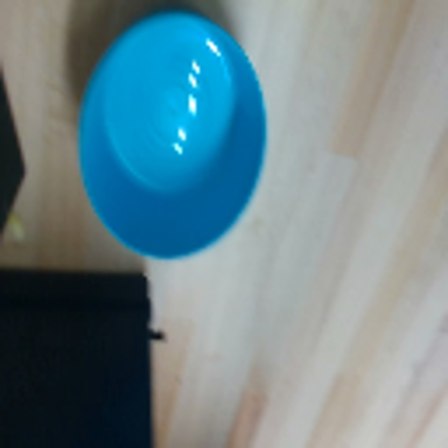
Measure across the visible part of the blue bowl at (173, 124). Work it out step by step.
Real span ≈ 12.0 cm
Edges: (82, 134), (264, 134)
Apparent span = 264 − 82 = 182 px
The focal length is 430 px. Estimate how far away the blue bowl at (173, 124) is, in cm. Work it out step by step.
Distance = focal length × real span ÷ apparent span = 430 × 12.0 ÷ 182 = 28.4 cm
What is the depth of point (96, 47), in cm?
28.5
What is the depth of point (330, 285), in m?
0.408
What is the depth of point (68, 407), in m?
0.277
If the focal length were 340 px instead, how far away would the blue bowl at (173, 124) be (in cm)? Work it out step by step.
Distance = focal length × real span ÷ apparent span = 340 × 12.0 ÷ 182 = 22.4 cm
